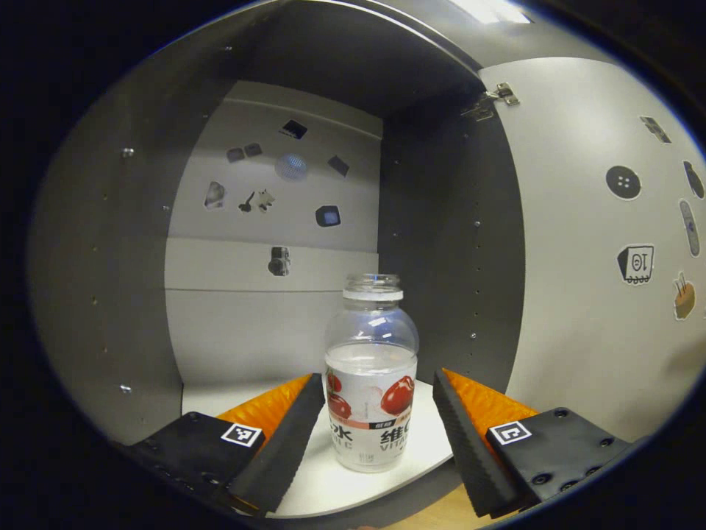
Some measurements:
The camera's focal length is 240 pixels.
So how far away from us is pixel x=230, y=316 in this picture?
Answer: Maybe 298 millimetres.
Of pixel x=467, y=320 and pixel x=410, y=182, which has the smaller depth?
Answer: Closer: pixel x=467, y=320
Tell me the distance from the viewpoint to pixel x=430, y=275.
Answer: 325 millimetres, roughly.
Looking at this photo, would you say pixel x=425, y=161 is nearer to the camera than pixel x=473, y=135?
Answer: No.
